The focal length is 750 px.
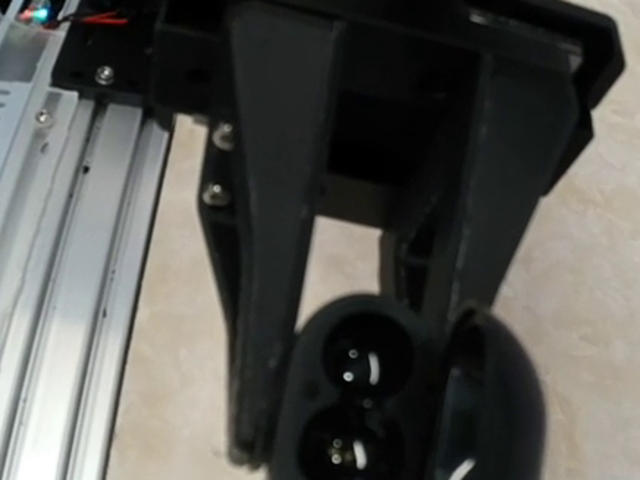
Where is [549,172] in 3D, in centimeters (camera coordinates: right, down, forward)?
(4.2, -1.2, 13.5)

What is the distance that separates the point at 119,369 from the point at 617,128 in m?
0.390

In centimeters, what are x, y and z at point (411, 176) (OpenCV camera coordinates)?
(2.1, -1.4, 16.9)

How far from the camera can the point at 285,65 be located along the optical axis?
12.8 centimetres

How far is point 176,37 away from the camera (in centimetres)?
15.1

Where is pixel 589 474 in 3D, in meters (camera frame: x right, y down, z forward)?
(0.142, 0.125, 0.376)

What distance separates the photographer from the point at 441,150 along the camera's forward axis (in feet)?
0.486

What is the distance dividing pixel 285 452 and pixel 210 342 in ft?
0.901

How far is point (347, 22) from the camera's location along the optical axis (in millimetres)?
135

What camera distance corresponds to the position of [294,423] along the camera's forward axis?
0.359ft

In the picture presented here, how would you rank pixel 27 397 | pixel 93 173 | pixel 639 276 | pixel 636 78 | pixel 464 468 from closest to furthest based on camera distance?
1. pixel 464 468
2. pixel 27 397
3. pixel 93 173
4. pixel 639 276
5. pixel 636 78

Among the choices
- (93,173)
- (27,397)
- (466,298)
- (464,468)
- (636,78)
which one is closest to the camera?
(464,468)

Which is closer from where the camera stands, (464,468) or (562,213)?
(464,468)

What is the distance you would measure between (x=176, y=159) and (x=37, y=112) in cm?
9.1

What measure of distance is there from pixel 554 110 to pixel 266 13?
2.25 inches

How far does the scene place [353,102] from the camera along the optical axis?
0.160 metres

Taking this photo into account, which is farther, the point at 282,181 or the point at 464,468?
the point at 282,181

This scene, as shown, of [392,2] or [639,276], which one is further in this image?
[639,276]

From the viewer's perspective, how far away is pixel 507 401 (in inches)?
3.72

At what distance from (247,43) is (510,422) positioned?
7.7cm

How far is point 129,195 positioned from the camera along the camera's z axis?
1.360 ft

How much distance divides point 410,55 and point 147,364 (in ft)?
0.867

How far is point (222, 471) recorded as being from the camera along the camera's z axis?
1.126 ft
